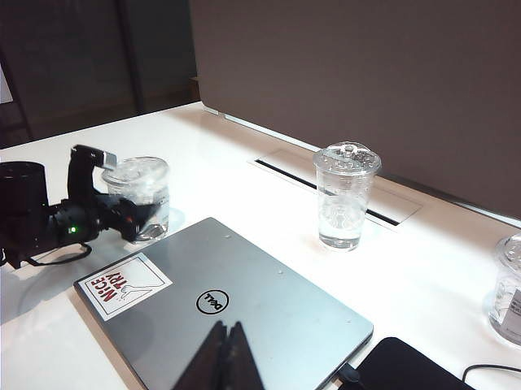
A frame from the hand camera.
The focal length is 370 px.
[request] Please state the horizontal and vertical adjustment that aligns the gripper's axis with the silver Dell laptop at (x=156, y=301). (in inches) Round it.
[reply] 5 inches to the left, 11 inches down
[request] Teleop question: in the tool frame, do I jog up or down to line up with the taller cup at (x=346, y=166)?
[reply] down
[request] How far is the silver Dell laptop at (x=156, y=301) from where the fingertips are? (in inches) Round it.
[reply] approximately 16 inches
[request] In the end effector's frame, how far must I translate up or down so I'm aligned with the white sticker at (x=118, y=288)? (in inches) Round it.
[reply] 11 inches down
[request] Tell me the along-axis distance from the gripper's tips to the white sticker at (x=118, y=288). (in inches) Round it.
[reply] approximately 11 inches
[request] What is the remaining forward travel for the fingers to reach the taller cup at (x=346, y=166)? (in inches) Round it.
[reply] approximately 15 inches
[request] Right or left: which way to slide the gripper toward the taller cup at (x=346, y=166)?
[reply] right
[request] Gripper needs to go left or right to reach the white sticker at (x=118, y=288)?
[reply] left
